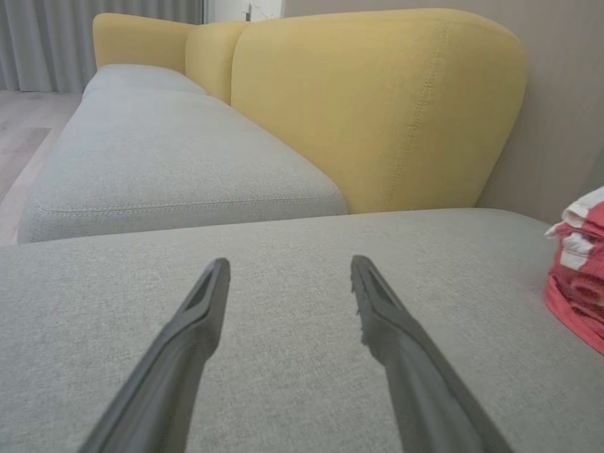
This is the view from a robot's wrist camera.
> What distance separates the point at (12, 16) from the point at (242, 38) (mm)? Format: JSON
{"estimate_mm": 2651}
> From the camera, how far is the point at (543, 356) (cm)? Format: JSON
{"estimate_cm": 23.5}
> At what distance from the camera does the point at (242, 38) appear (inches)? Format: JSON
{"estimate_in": 49.5}
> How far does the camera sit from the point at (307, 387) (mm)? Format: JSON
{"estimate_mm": 180}
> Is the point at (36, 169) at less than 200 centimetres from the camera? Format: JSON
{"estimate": true}
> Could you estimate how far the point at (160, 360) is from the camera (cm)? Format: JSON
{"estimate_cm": 6.5}
